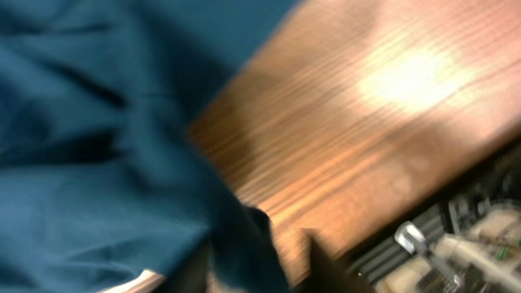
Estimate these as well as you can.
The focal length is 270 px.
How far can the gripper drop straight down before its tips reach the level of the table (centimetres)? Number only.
14.4

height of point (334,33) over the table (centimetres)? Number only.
0.0

